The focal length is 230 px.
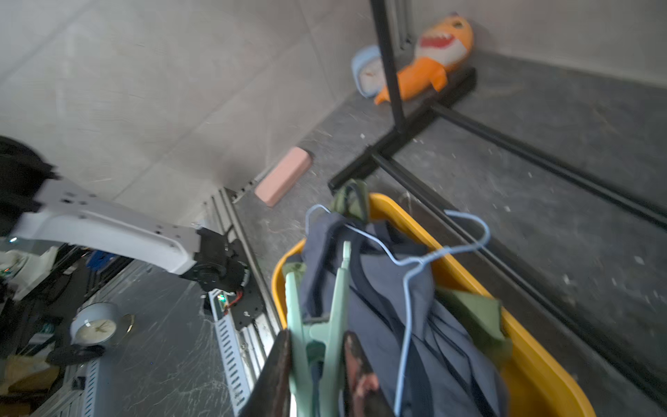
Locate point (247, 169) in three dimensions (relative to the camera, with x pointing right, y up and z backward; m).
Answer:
(-0.235, 0.116, -0.739)

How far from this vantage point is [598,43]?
40.8cm

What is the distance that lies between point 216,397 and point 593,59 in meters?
0.88

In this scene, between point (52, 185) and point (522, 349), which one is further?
point (52, 185)

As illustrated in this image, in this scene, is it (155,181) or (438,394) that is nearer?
(438,394)

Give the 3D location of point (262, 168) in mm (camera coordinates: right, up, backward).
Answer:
(-194, 123, -763)

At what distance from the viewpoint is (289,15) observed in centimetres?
56.8

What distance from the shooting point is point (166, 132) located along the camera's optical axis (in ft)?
1.90

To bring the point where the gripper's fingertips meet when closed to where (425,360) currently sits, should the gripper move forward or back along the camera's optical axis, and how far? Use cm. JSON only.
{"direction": "forward", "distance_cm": 11.7}

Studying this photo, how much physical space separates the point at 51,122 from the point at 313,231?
57.8 centimetres

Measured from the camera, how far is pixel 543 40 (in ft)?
1.53

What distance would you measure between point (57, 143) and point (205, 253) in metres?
0.42

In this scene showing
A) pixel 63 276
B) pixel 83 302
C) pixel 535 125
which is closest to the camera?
pixel 535 125

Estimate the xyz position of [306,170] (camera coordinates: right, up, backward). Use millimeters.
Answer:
(-40, 94, -608)

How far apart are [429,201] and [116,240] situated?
0.48m

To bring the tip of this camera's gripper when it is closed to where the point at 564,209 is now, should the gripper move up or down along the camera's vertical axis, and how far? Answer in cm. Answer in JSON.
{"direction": "up", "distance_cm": 5.0}

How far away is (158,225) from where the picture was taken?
364 millimetres

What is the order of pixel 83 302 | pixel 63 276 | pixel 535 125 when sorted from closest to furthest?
pixel 535 125 → pixel 83 302 → pixel 63 276

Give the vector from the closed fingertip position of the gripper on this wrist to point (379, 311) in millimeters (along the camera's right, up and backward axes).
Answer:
(61, -52, -154)

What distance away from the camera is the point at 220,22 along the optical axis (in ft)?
1.68

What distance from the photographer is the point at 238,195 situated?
69.0 cm

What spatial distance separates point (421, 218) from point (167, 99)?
0.61 m

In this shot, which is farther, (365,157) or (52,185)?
(365,157)

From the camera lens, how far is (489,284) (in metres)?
0.33

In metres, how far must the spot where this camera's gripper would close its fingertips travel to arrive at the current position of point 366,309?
0.17

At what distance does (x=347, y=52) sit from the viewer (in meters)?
0.69

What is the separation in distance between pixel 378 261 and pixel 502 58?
54.7 centimetres
